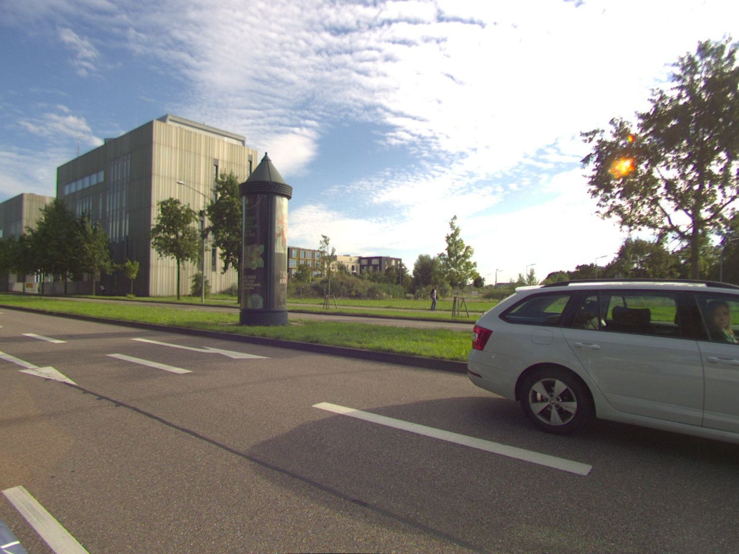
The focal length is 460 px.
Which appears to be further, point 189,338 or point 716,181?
point 716,181

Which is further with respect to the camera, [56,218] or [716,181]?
[56,218]

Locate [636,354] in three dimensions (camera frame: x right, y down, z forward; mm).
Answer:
(2285, 649, 4135)

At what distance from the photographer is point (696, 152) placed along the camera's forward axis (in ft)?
63.8

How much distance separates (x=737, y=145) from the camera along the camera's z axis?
17508 mm

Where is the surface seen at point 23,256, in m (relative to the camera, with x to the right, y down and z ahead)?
(-51.77, -3.01, 65.48)

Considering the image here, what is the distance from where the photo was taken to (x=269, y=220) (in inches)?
546

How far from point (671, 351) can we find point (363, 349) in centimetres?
566

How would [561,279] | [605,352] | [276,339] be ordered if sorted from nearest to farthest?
1. [605,352]
2. [561,279]
3. [276,339]

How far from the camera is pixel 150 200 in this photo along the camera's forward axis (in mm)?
60554

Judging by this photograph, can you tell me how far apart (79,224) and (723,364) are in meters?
73.7

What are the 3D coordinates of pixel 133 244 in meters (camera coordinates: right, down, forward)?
(-33.42, -4.39, 63.02)

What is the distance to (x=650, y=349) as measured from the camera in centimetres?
411

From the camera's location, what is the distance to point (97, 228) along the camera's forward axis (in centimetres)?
6373

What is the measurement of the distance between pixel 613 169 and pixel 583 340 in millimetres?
19312

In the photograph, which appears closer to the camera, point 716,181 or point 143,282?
point 716,181

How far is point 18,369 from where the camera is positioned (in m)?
7.59

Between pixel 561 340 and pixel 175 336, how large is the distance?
1082 centimetres

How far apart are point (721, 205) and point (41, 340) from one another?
24600 millimetres

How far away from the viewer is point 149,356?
9.06 metres

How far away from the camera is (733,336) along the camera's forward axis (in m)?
3.63

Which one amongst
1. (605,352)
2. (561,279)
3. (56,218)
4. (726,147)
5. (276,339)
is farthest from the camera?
(56,218)

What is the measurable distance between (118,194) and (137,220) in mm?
8510
